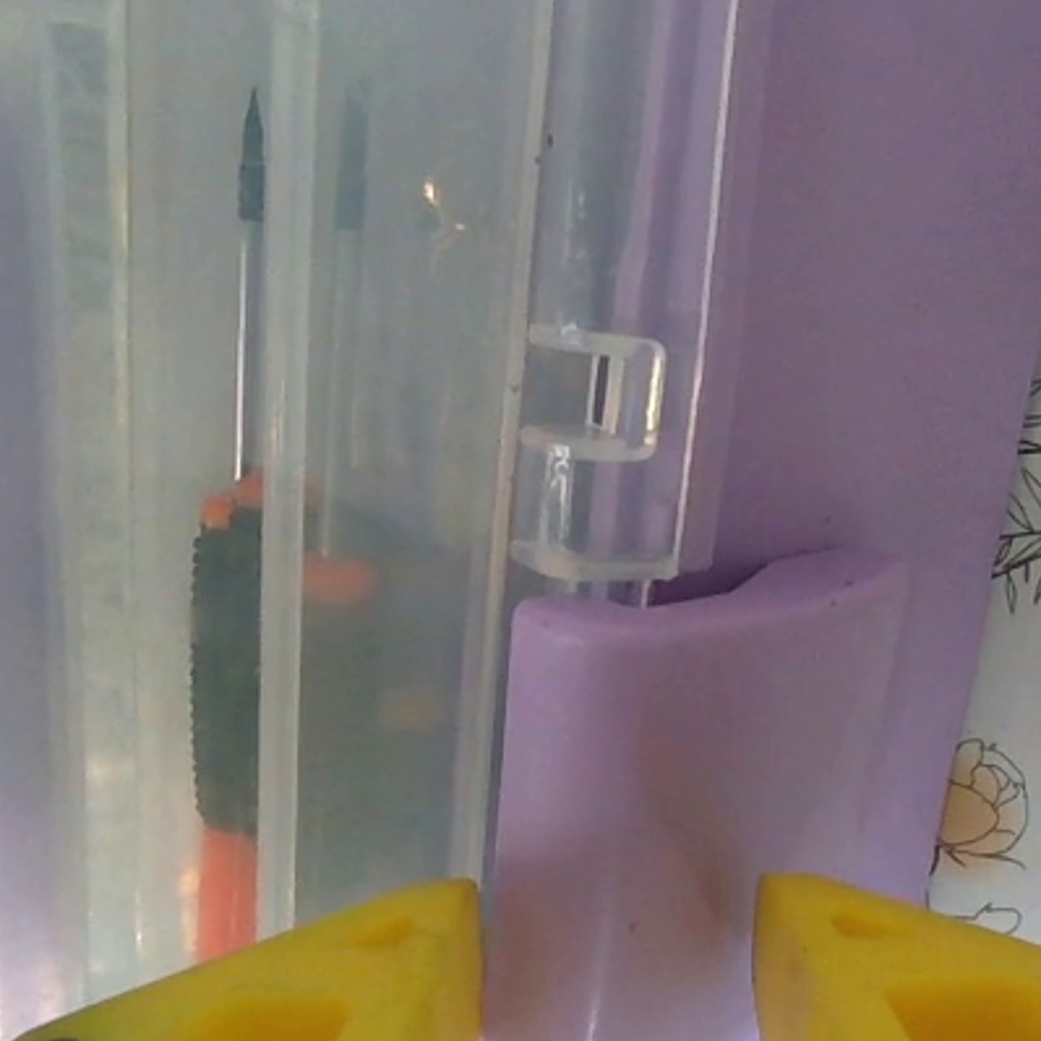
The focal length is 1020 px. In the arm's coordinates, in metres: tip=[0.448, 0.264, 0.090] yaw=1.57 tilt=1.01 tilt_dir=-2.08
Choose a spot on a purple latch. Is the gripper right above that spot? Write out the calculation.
Purple latch: at (679, 747)
Going straight down, the gripper lands at: (620, 924)
Gap right in the picture ≈ 0.011 m
Gap up in the picture ≈ 0.019 m
Picture right, in the arm's axes = (cos(yaw), sin(yaw)) = (cos(1.57), sin(1.57)) = (0.001, 1.000)
Picture up, in the arm's axes = (-sin(yaw), cos(yaw)) = (-1.000, 0.001)
Move = gap right × picture right + gap up × picture up = 0.011 × (0.001, 1.000) + 0.019 × (-1.000, 0.001) = (-0.019, 0.011) m
New position = tip + move = (0.448, 0.264) + (-0.019, 0.011) = (0.429, 0.275) m
Length of the move = √((-0.019)² + 0.011²) = 0.022 m
Lined up (within 0.02 m)? 0.022 ≥ 0.02, so no
